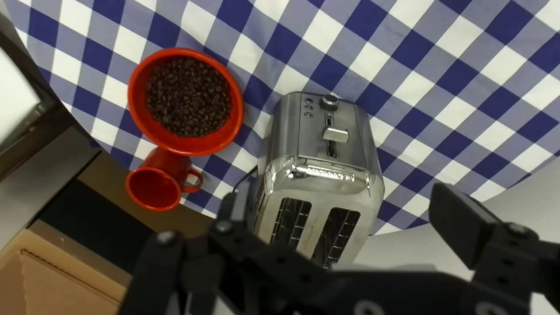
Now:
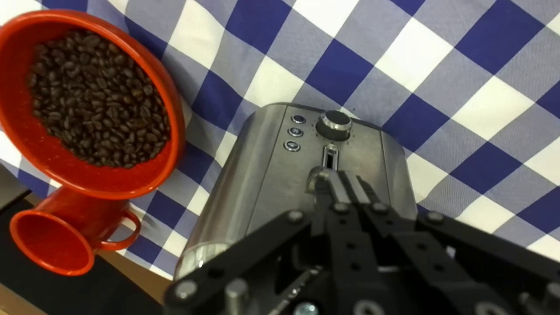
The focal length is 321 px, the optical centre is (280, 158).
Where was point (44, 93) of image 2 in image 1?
[154, 94]
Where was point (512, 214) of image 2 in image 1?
[432, 149]
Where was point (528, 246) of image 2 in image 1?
[443, 168]
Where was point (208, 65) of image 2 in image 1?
[251, 72]
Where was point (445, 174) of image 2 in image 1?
[392, 128]
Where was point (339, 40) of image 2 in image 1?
[328, 55]
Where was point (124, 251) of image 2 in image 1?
[184, 200]
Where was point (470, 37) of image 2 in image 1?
[398, 51]
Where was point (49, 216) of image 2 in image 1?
[154, 169]
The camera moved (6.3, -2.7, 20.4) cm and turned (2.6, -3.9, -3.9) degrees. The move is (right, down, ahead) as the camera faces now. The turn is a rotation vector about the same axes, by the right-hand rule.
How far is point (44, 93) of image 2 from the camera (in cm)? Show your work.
In image 1: (154, 94)
Lens distortion: small
With the camera's turn undone = (154, 94) rotated by (-2.6, 3.9, 3.9) degrees = (183, 103)
Shift in x = 183 - 44 = 139 px
Pixels from centre = 183 - 280 = -97 px
Depth = (focal length * move right - pixels from centre * move ahead) / shift = (321 * 6.3 - (-97) * 20.4) / 139 = (2022.3 - (-1978.8)) / 139 = 4001.1 / 139 = 28.8 cm
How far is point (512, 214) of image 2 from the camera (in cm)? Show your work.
In image 1: (432, 149)
Lens distortion: small
With the camera's turn undone = (432, 149) rotated by (-2.6, 3.9, 3.9) degrees = (460, 175)
Shift in x = 460 - 512 = -52 px
Pixels from centre = 460 - 280 = 180 px
Depth = (focal length * move right - pixels from centre * move ahead) / shift = (321 * 6.3 - 180 * 20.4) / (-52) = (2022.3 - 3672) / (-52) = -1649.7 / (-52) = 31.7 cm
